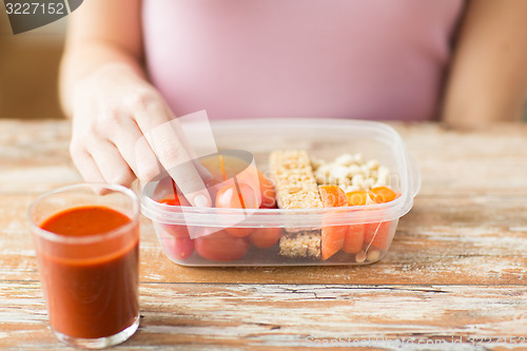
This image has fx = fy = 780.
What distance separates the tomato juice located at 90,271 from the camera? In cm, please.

roughly 47.6 cm

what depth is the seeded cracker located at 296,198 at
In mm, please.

roughly 571 mm

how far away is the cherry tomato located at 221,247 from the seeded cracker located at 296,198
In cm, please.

roughly 6.5 cm

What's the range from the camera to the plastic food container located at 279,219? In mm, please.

roughly 551 mm

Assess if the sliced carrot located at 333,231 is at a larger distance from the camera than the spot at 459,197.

no

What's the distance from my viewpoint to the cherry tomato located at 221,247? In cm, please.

roughly 56.0 cm

